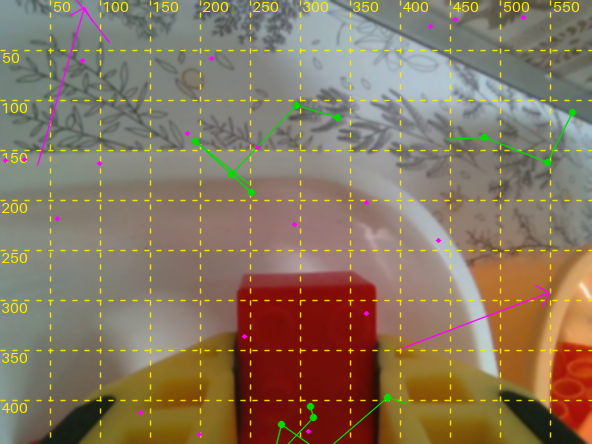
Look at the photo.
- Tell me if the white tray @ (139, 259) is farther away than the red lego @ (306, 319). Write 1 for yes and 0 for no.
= 1
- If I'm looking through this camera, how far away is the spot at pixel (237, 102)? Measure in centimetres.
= 13.5
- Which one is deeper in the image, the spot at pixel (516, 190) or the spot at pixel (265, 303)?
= spot at pixel (516, 190)
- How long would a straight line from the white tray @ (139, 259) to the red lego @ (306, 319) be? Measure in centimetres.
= 5.7
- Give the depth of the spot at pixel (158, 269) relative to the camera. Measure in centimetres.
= 11.0
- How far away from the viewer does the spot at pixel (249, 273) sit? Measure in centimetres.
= 12.4
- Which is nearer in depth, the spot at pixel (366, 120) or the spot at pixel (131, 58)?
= spot at pixel (131, 58)
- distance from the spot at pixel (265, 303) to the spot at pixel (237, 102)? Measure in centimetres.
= 8.5
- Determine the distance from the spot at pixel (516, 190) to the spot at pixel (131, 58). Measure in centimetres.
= 19.8
